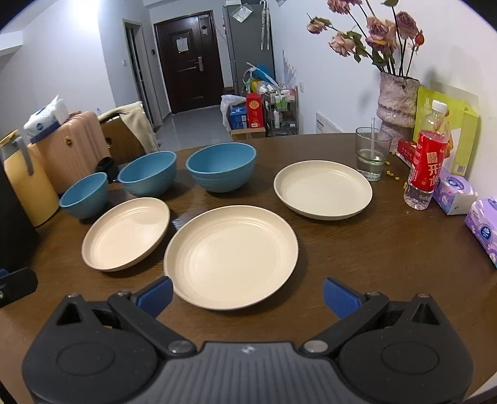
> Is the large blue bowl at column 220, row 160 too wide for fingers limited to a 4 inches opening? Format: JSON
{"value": true}
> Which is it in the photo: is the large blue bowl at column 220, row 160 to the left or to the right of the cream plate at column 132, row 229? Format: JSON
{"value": "right"}
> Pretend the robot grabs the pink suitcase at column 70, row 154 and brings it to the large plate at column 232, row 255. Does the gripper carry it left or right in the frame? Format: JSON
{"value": "right"}
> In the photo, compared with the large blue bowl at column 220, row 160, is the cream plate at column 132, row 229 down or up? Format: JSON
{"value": "down"}
